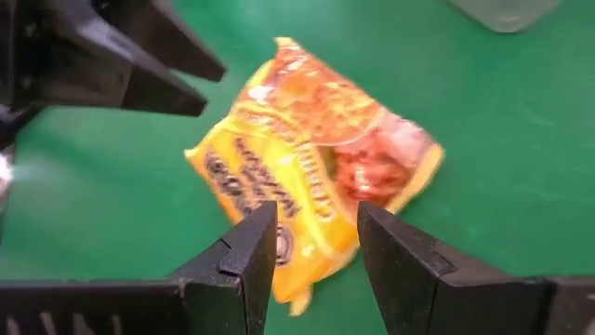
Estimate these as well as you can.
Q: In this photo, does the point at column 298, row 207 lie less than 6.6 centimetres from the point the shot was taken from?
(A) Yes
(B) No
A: B
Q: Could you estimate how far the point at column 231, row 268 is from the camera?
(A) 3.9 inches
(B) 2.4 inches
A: B
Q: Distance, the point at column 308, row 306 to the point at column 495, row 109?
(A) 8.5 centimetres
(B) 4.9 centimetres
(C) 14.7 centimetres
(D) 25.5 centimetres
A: C
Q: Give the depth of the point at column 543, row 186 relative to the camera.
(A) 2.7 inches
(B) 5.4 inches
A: B
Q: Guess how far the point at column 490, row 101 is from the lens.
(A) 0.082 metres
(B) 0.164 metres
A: B
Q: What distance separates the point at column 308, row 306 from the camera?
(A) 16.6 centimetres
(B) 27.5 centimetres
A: A
